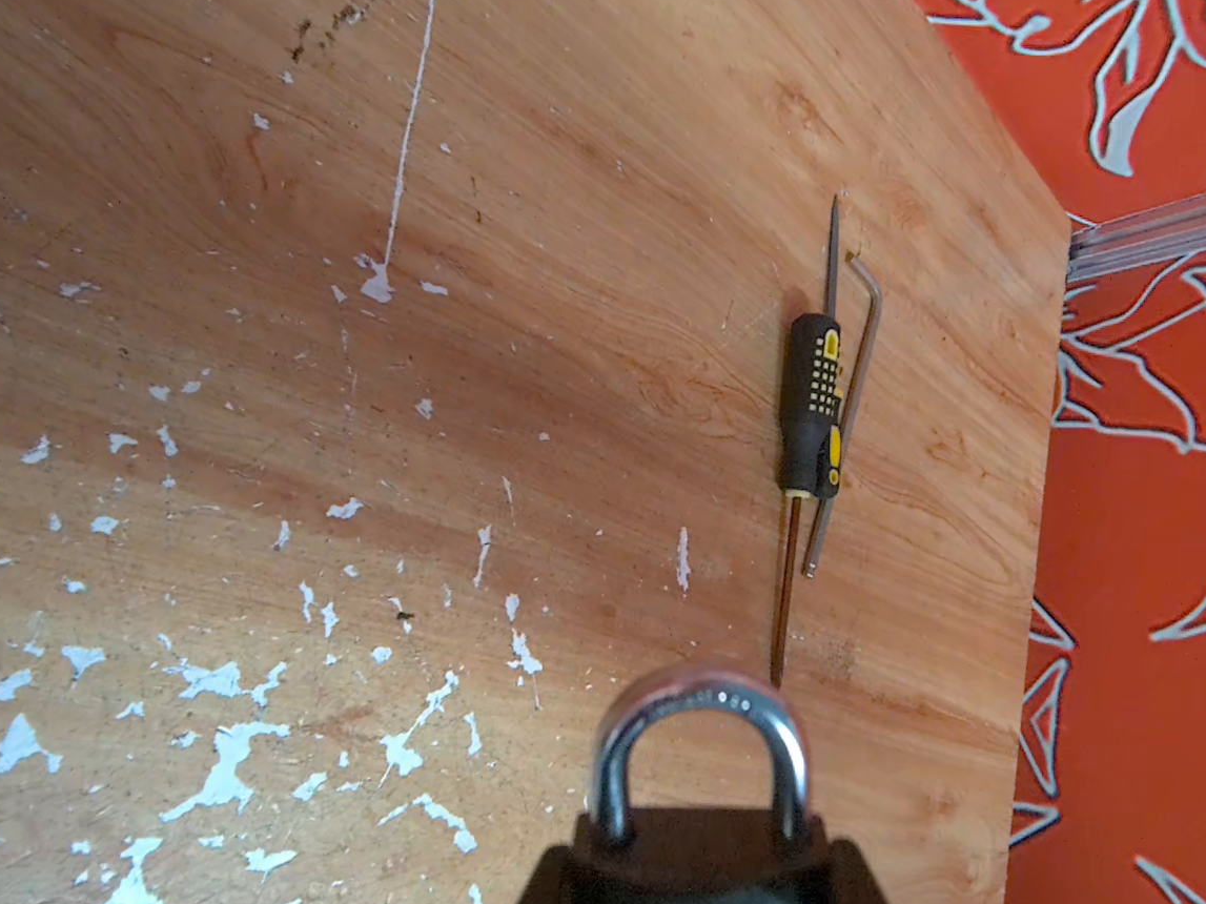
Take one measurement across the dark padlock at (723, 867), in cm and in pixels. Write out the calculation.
True size ≈ 2.8 cm
Edges: (578, 867), (814, 867)
Apparent size = 814 - 578 = 236 px
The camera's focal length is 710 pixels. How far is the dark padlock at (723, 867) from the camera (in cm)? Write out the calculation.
Distance from the camera = focal length × true size / apparent size = 710 × 2.8 / 236 = 8.4 cm
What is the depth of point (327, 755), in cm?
24.1
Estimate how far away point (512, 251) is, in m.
0.295
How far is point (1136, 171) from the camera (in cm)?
64.0
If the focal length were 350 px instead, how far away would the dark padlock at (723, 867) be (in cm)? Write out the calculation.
Distance from the camera = focal length × true size / apparent size = 350 × 2.8 / 236 = 4.2 cm
